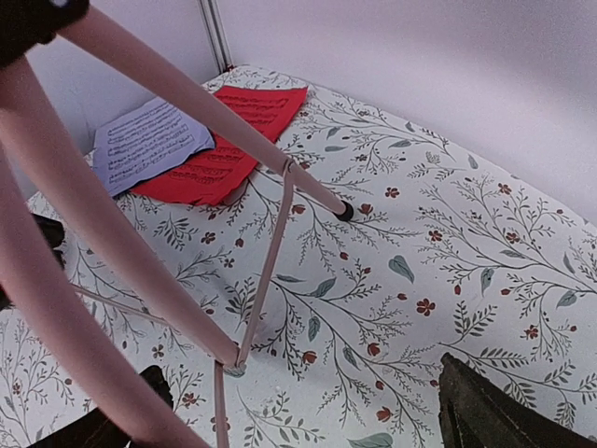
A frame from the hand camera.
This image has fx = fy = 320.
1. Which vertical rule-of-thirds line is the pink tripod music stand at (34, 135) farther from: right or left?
right
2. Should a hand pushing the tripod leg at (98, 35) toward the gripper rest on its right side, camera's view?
no
